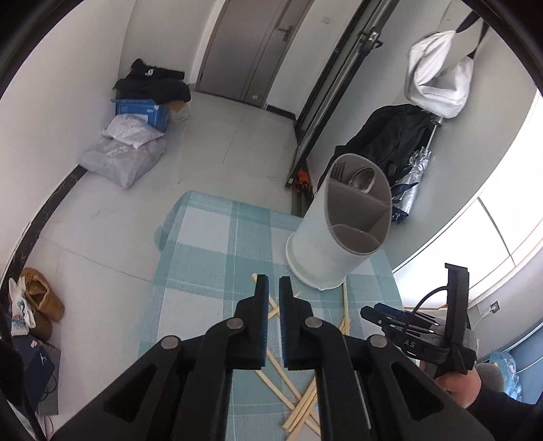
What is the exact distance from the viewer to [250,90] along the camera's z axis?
6.448ft

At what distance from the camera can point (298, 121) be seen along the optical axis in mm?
2006

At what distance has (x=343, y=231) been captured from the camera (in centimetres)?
24.5

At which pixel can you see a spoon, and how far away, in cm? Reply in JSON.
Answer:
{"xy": [363, 178], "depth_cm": 27.2}

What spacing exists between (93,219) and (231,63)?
2.10 metres

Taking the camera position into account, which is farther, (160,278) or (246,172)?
(246,172)

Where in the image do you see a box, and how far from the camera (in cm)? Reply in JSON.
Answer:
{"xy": [154, 115], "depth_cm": 88.5}

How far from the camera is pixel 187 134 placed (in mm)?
1234

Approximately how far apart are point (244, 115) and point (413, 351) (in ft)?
6.96

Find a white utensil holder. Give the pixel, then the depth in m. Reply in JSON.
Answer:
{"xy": [334, 234], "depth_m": 0.233}

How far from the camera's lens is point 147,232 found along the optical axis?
2.293 ft

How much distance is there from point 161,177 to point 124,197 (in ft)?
0.73

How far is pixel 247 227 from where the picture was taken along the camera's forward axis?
0.34 m

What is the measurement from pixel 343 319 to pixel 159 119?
49.58 inches

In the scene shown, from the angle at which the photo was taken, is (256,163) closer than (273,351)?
No

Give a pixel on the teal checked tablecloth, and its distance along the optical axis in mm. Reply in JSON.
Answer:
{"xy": [210, 244], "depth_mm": 292}

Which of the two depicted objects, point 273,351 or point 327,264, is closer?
point 273,351

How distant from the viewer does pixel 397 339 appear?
173 millimetres

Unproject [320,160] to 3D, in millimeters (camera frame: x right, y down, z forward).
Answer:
(294, -426, 1170)

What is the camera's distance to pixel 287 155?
1.50 metres

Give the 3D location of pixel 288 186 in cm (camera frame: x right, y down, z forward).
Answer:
(10.1, -26.5, 118.7)
